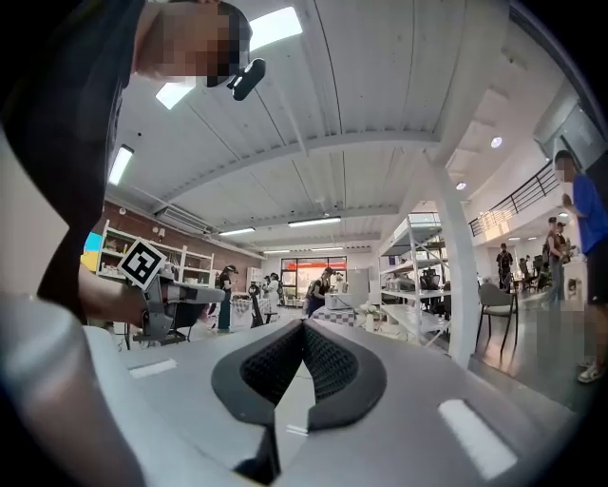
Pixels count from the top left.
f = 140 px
> how much behind the surface at column 175, row 218 is the surface at column 313, row 268
I need it in centimetres. A rough figure will do. Spell it out.
two hundred thirty-two centimetres
> By what amount is the surface at column 212, row 202 deeper than the surface at column 204, row 179? I need it in centimetres. A rough figure will do. Spell it out.
eighty-three centimetres
> Please tell me the depth of the surface at column 408, row 226 as seen from the camera. I need it in centimetres. A rough figure will do. Spell it out.
one hundred fifty-three centimetres
> The surface at column 300, row 177: less than 500 centimetres from camera? Reply YES or NO.
YES
